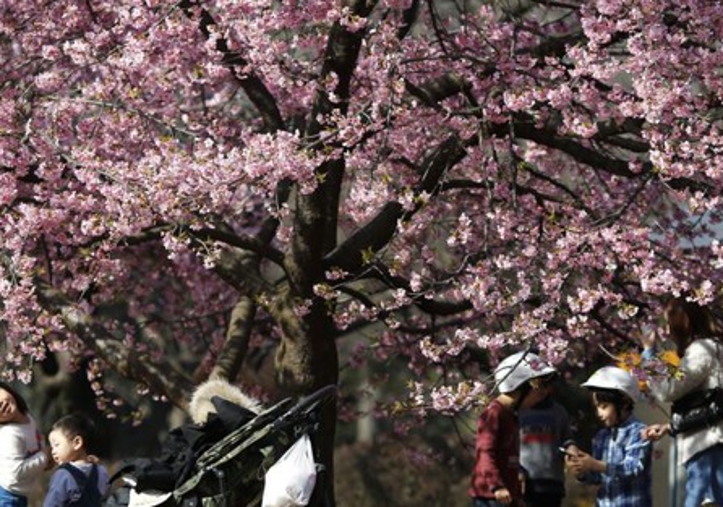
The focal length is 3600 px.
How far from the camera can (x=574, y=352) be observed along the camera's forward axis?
25.2 metres

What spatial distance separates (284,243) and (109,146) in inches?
152

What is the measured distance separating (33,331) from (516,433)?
3.54 metres

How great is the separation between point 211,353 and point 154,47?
699 cm

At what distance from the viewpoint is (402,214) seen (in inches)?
833

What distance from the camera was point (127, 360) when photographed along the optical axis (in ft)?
74.3

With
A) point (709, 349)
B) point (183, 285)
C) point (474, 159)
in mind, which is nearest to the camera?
point (709, 349)

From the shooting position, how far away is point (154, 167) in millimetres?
18975

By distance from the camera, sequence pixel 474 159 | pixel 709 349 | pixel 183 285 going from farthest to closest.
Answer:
pixel 183 285 → pixel 474 159 → pixel 709 349

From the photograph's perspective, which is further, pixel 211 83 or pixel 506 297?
pixel 211 83

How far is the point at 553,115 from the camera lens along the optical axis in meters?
21.5

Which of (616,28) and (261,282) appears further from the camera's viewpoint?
(261,282)

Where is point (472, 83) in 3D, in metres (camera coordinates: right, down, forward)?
(0.65, -0.99, 20.94)

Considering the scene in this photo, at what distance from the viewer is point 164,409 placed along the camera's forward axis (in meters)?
54.0

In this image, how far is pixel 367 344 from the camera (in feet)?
96.9

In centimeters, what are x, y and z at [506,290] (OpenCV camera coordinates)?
(79, 20, 1954)

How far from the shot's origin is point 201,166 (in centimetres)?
1871

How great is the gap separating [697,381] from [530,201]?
4375 mm

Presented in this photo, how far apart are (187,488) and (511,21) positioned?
601cm

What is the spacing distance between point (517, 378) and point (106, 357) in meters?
3.76

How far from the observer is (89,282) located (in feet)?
73.6

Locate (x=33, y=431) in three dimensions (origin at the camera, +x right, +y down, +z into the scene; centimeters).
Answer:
(-174, 94, 1903)
